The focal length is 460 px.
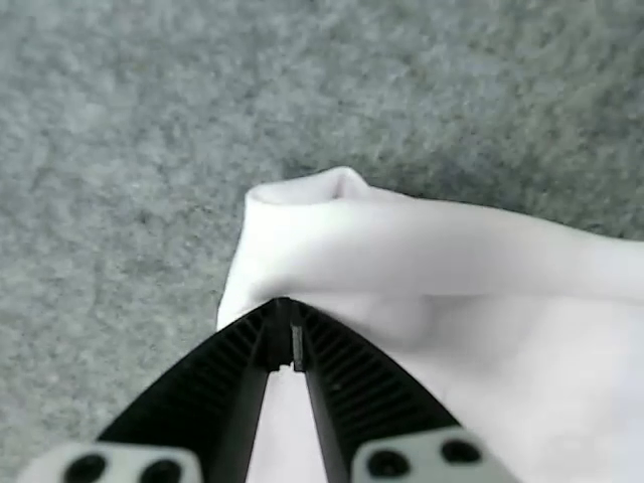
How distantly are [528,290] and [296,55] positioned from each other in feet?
0.27

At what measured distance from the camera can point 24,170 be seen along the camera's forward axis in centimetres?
11.7

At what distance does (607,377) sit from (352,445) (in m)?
0.09

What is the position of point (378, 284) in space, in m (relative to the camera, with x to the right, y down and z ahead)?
(0.018, 0.013, 0.120)

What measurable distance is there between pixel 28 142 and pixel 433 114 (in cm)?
9.9

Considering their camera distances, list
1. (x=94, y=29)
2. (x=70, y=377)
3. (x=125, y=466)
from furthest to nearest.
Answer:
(x=70, y=377) > (x=94, y=29) > (x=125, y=466)

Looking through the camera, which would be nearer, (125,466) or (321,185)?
(125,466)

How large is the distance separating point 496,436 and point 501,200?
0.07m

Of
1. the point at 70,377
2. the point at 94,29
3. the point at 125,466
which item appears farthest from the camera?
the point at 70,377

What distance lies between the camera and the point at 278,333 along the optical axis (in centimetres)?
11.6

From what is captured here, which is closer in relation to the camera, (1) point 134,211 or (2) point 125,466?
(2) point 125,466

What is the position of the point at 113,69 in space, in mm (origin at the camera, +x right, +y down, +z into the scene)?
(-45, -38, 105)

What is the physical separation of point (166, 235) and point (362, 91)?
6.4 centimetres

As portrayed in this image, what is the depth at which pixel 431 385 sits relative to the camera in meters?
0.13

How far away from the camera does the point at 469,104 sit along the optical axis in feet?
0.35

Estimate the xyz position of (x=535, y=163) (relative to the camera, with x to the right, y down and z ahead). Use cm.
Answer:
(5.5, -1.8, 11.2)

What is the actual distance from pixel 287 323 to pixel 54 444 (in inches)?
4.26

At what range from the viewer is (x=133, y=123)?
0.11m

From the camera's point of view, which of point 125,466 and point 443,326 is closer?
point 125,466

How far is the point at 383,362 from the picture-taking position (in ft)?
0.33

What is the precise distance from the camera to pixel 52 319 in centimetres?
13.9

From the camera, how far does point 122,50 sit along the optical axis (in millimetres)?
104

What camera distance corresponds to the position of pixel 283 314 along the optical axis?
0.12 m
